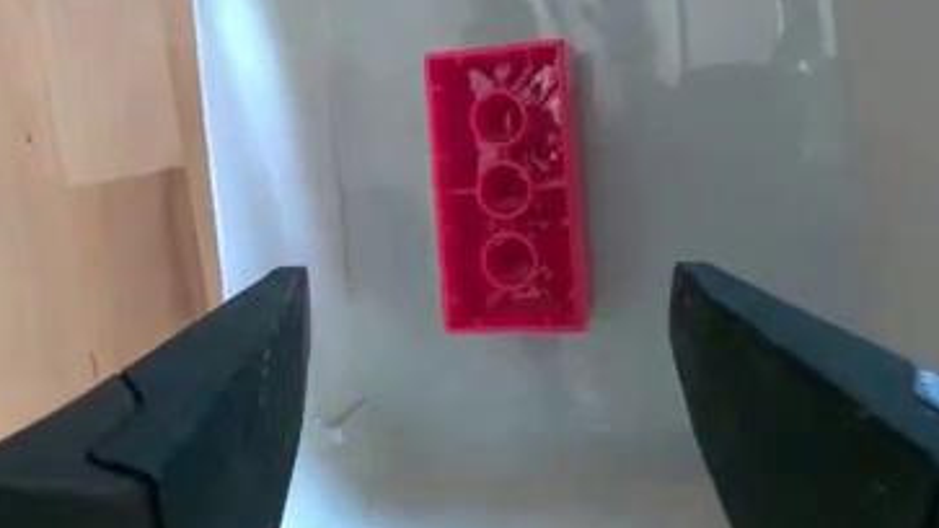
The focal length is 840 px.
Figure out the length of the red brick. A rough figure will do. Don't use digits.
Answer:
Seven centimetres
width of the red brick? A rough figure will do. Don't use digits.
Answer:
Three centimetres
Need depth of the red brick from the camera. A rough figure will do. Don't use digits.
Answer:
Nineteen centimetres
